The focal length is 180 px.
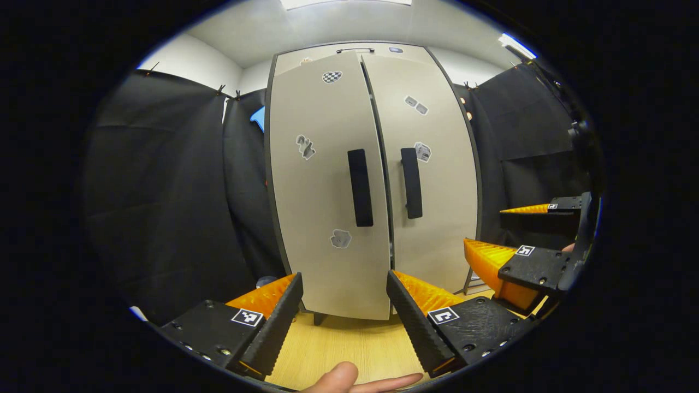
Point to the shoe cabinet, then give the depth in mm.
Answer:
(377, 180), 292 mm

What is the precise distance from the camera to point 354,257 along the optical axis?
31.5cm

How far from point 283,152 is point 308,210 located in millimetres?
145

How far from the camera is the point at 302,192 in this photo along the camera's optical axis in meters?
0.326

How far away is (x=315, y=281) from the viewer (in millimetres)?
344

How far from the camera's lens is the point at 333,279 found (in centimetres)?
33.2

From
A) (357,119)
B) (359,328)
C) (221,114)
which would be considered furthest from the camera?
(221,114)

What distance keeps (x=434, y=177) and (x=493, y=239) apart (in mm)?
1049

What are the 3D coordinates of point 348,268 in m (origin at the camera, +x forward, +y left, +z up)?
(0.321, 0.000, -0.156)

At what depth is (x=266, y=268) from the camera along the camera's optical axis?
85.9 centimetres

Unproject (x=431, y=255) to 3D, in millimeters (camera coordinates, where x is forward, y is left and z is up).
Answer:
(322, -174, -133)

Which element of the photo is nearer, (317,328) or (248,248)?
(317,328)

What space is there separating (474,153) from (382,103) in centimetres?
24.9

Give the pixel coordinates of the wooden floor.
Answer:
(349, 349)

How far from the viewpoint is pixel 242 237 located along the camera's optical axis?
0.808 metres

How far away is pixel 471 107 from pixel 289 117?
51.67 inches

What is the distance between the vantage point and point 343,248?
318mm

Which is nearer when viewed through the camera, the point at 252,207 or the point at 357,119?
the point at 357,119

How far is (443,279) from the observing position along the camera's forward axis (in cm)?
32.9
